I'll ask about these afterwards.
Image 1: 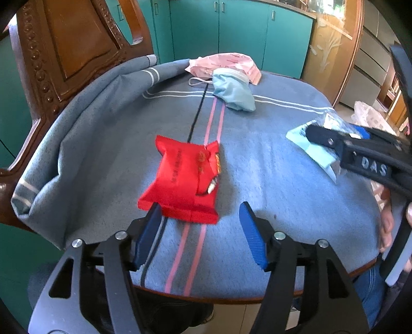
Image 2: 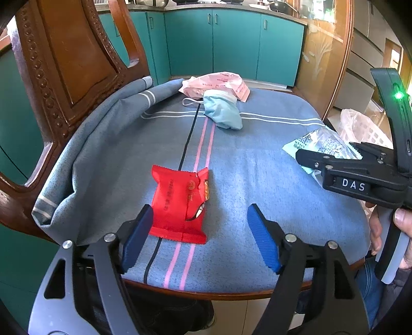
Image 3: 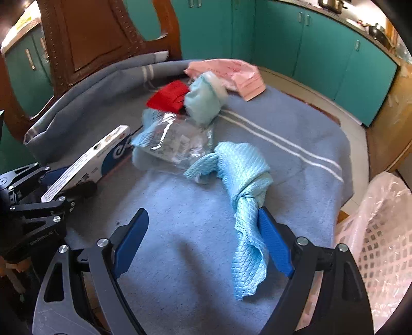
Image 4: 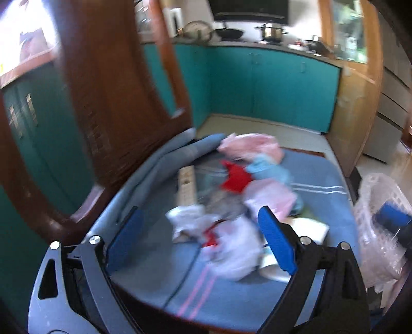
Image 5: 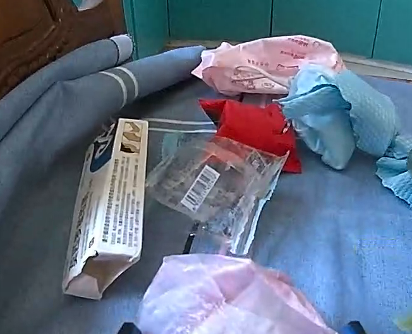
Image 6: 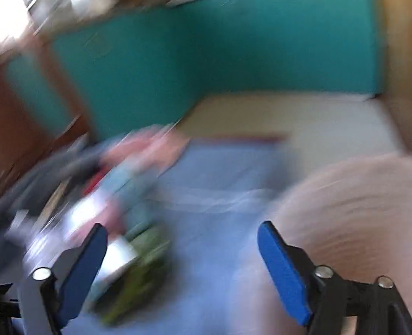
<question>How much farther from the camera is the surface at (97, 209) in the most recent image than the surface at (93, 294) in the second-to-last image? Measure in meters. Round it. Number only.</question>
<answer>0.05</answer>
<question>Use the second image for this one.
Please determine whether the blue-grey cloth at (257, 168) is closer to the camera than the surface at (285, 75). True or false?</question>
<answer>true</answer>
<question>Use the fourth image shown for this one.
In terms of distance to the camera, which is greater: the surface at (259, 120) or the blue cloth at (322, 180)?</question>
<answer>surface at (259, 120)</answer>
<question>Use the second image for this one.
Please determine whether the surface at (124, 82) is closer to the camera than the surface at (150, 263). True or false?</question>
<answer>false</answer>
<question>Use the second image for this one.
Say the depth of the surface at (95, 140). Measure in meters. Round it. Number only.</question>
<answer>0.16</answer>
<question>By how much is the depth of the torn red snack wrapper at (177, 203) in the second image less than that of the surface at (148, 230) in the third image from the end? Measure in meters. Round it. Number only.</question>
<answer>0.08</answer>
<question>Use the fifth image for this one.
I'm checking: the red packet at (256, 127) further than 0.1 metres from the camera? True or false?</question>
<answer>true</answer>
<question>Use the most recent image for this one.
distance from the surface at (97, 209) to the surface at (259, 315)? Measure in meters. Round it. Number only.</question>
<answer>0.20</answer>
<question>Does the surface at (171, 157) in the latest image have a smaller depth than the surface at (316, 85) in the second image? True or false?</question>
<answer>true</answer>
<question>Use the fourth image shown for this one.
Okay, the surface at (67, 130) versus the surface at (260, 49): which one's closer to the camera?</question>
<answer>surface at (67, 130)</answer>
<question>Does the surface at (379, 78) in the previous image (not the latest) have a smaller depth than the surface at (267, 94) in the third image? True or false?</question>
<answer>false</answer>
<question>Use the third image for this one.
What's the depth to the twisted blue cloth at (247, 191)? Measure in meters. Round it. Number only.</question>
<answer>0.12</answer>
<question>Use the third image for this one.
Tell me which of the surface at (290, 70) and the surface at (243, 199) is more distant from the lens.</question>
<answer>surface at (290, 70)</answer>
